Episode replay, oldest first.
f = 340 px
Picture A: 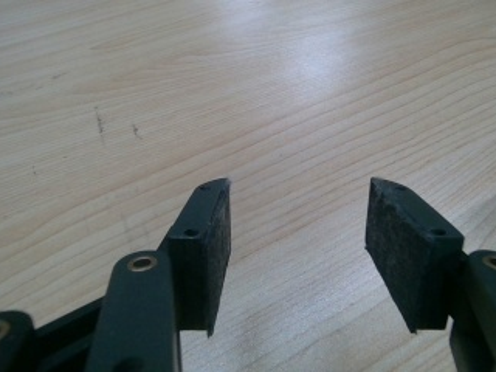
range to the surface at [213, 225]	8.3 centimeters
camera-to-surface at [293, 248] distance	16.3 centimeters
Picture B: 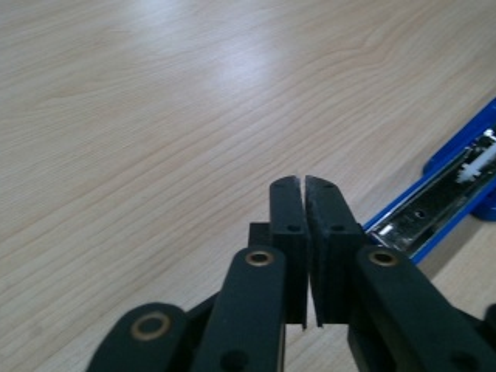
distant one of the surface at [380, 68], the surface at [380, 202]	The surface at [380, 68]
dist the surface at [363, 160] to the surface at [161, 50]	19.7 centimeters
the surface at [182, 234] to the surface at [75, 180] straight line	8.1 centimeters
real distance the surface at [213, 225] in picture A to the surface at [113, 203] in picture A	12.4 centimeters
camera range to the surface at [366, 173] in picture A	18.6 centimeters
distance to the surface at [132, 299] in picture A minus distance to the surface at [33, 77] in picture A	-20.6 centimeters
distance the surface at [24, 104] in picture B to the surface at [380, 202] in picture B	26.2 centimeters
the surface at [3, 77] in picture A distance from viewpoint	27.0 centimeters
